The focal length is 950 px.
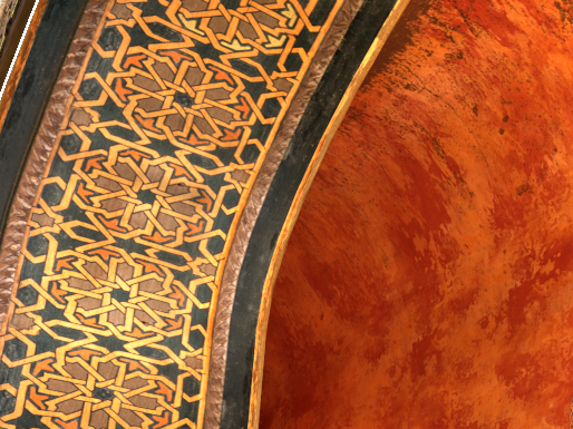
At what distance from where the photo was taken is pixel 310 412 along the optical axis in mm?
7640

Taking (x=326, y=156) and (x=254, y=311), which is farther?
(x=326, y=156)

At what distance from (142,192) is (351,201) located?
3.33 m

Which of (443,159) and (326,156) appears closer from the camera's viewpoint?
(443,159)

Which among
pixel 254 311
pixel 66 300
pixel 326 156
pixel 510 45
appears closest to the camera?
pixel 66 300

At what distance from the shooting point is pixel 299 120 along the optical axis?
389cm

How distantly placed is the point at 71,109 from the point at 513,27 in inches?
110

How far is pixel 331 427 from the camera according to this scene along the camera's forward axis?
7289 mm

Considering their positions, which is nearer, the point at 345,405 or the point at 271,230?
the point at 271,230

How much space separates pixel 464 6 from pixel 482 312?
1926mm

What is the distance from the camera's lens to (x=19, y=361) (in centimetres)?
340

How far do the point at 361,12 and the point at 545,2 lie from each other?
193cm

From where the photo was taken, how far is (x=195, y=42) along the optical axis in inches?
144

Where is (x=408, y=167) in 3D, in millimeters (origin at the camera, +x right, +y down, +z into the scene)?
(808, -321, 6497)

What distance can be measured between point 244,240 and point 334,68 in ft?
2.49

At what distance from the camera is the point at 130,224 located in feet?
12.4

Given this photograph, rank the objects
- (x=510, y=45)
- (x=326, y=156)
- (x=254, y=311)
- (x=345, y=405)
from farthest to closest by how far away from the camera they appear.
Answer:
1. (x=345, y=405)
2. (x=326, y=156)
3. (x=510, y=45)
4. (x=254, y=311)

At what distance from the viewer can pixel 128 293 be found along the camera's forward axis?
3706mm

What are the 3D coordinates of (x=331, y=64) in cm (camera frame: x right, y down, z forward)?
(17, -58, 382)

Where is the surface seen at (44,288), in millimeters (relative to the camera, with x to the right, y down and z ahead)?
(-814, 266, 3560)

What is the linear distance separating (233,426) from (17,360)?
2.59ft

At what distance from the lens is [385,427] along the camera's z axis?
6.63 meters

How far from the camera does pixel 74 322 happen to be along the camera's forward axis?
355 centimetres
